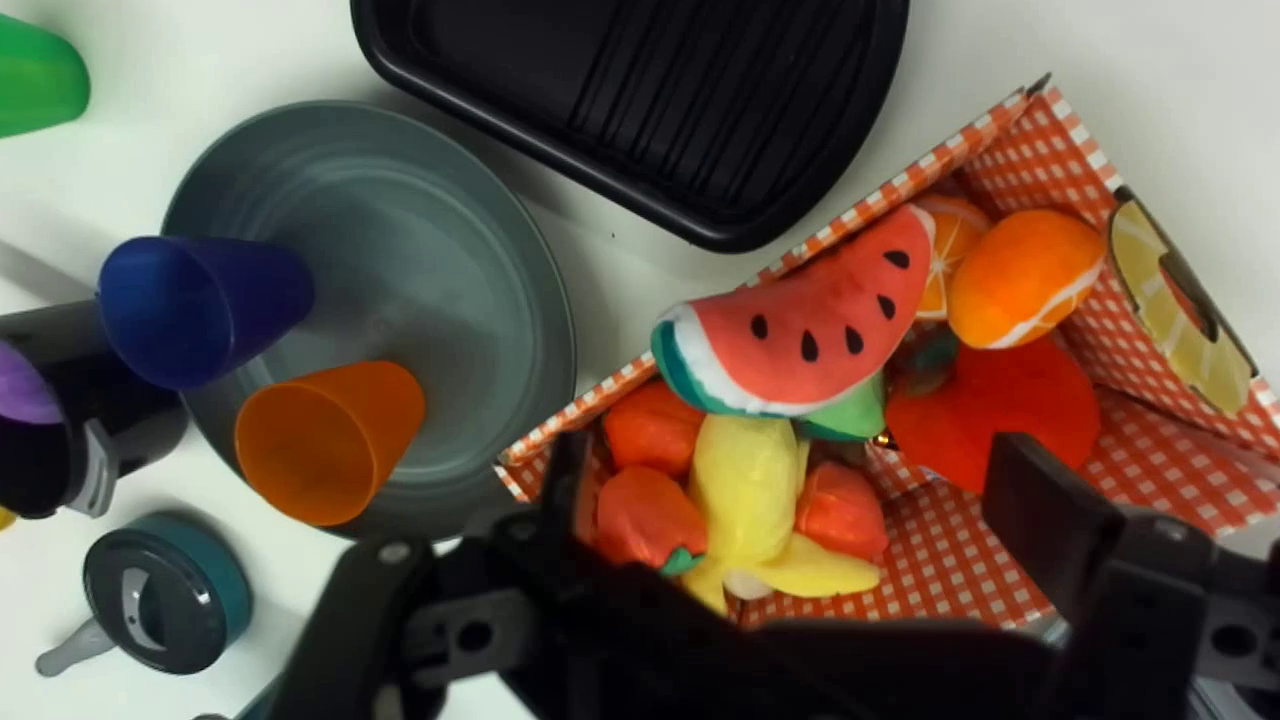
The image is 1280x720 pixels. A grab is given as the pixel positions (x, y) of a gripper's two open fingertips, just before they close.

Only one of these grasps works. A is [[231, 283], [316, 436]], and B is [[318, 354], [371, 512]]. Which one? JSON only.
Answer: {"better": "B", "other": "blocked"}

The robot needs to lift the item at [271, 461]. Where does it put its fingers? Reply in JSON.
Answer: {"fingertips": [[289, 365], [384, 507]]}

